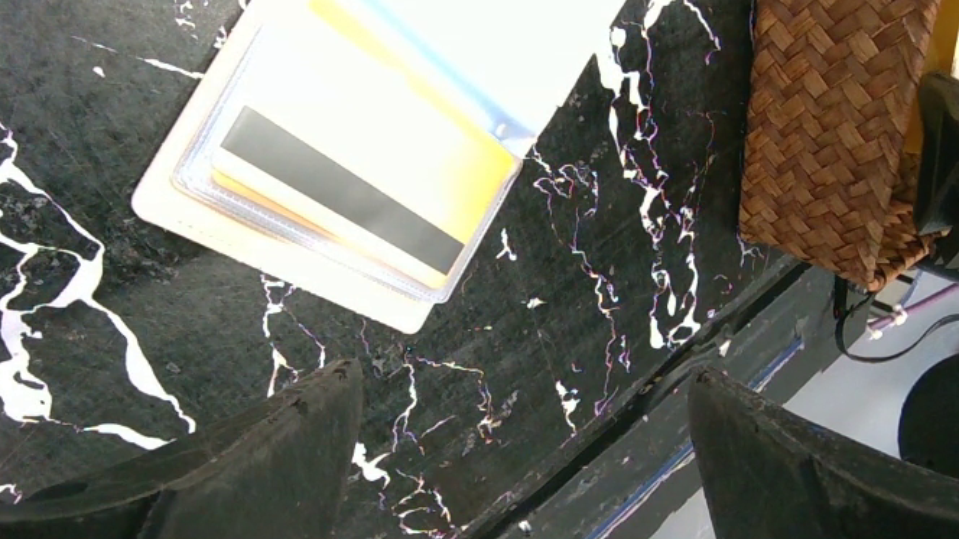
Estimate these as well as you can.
The woven basket at pixel column 847, row 2 lies to the gripper's right.
Along where the gripper points, the separation between its tips and the woven basket at pixel column 847, row 2 is 163 millimeters.
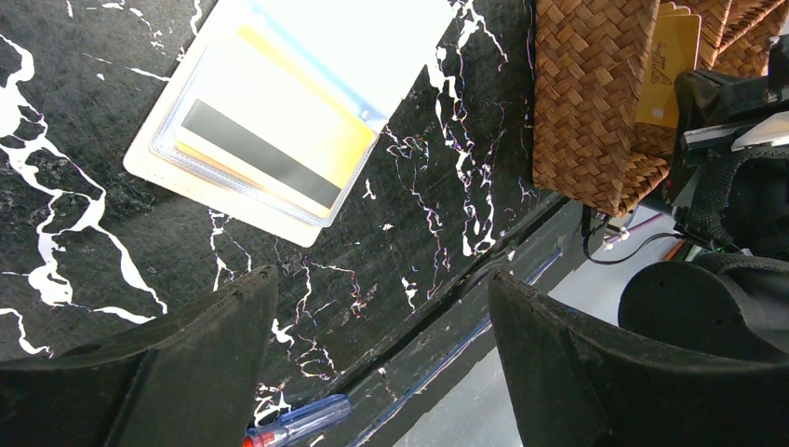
The yellow credit card at pixel column 677, row 28 lies to the gripper's right.
Along where the gripper points, the separation between its tips and the yellow credit card at pixel column 677, row 28 is 195 millimeters.
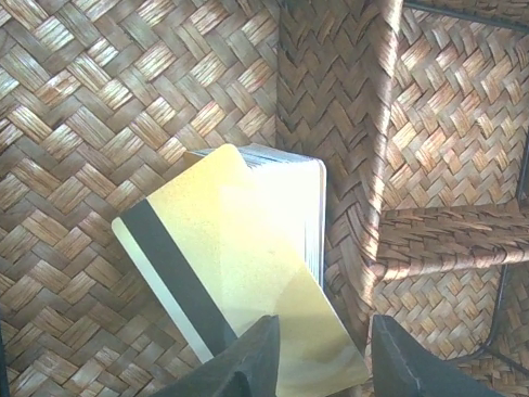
The woven basket at pixel column 402, row 91 lies to the gripper's right.
Along where the gripper points, the separation between its tips and the woven basket at pixel column 402, row 91 is 116 millimeters.
